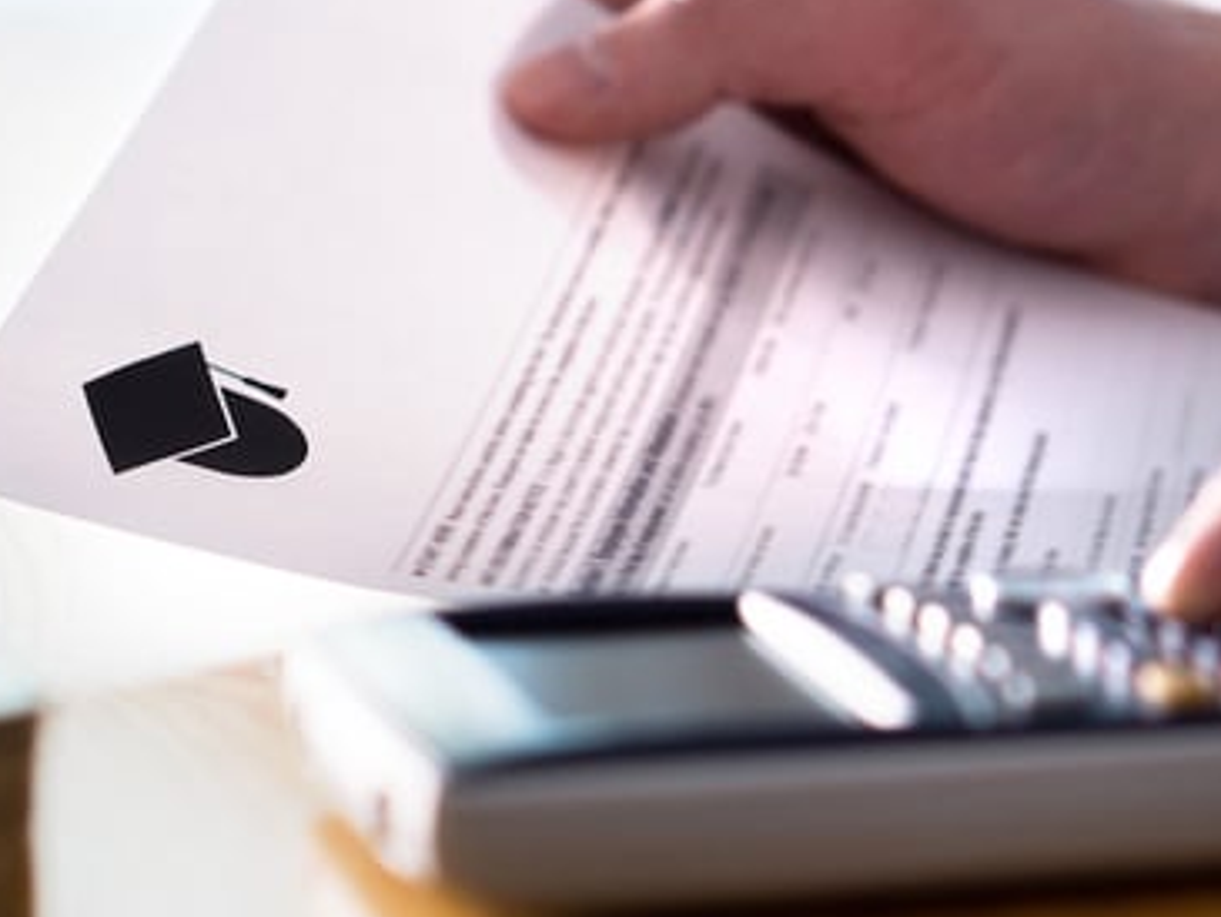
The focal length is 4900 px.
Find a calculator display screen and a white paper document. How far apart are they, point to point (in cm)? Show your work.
Calculator display screen: at (603, 694), depth ≈ 52.9 cm
White paper document: at (556, 316), depth ≈ 73.1 cm
Offset in the image plane ≈ 4.6 cm
Depth offset = 73.1 - 52.9 = 20.2 cm
Total distance = √(offset in the image plane² + depth offset²) = √(4.6² + 20.2²) = 20.7 cm
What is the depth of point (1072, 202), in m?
0.839
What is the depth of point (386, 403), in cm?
68.9
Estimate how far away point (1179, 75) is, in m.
0.857
